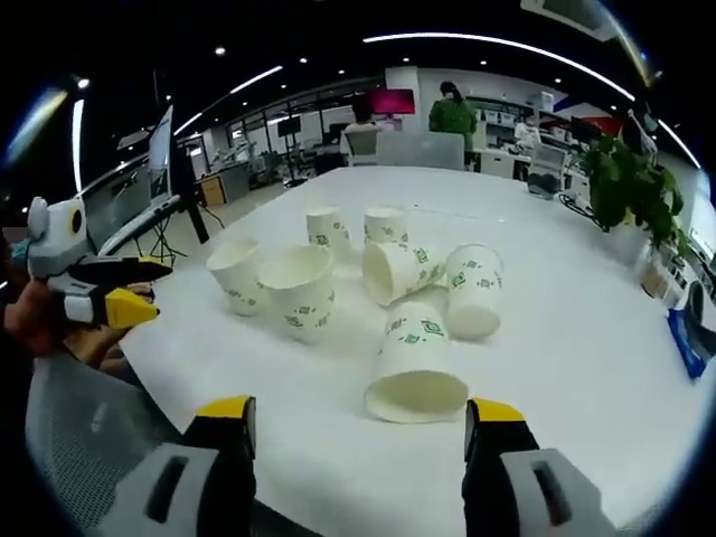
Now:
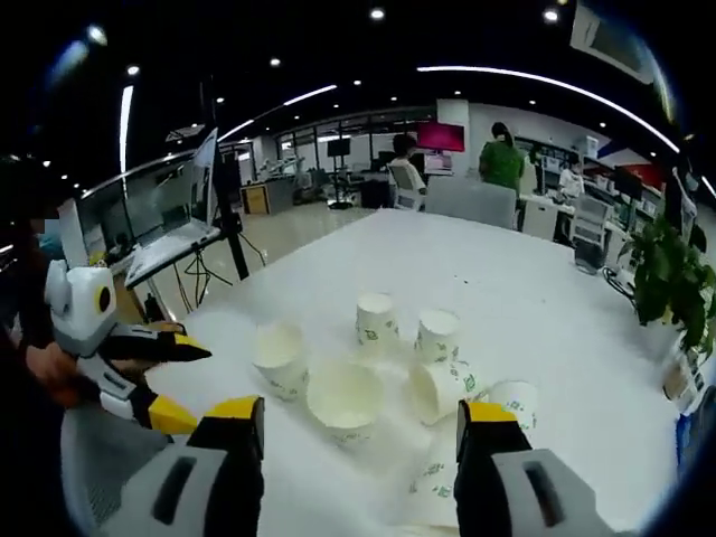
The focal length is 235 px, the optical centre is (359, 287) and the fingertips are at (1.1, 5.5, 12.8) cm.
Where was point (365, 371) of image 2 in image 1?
[313, 248]
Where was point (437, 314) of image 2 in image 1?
[384, 209]
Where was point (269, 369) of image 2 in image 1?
[223, 272]
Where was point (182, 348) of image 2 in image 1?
[145, 265]
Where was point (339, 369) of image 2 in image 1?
[289, 252]
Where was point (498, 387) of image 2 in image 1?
[452, 257]
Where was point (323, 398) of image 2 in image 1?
[271, 273]
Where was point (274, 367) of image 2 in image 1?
[228, 268]
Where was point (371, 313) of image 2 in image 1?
[320, 217]
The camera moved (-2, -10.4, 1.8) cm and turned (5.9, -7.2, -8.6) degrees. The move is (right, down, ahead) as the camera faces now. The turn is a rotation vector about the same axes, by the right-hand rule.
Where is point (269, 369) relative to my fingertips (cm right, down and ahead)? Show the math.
In image 1: (223, 272)
Lens distortion: too large to triangulate
Depth ~ 23.5 cm
Right of the camera ~ -10.0 cm
Down from the camera ~ 9.1 cm
From the fingertips = (right, down, depth) - fingertips = (-10.0, 9.1, 23.5) - (1.1, 5.5, 12.8) = (-11.1, 3.6, 10.7) cm
Between the fingers? no
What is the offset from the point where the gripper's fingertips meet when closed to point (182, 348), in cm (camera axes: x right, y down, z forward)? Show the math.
In image 1: (145, 265)
Lens distortion: too large to triangulate
Depth ~ 20.0 cm
Right of the camera ~ -19.5 cm
Down from the camera ~ 6.7 cm
From the fingertips = (right, down, depth) - fingertips = (-19.5, 6.7, 20.0) - (1.1, 5.5, 12.8) = (-20.6, 1.2, 7.2) cm
Between the fingers? no
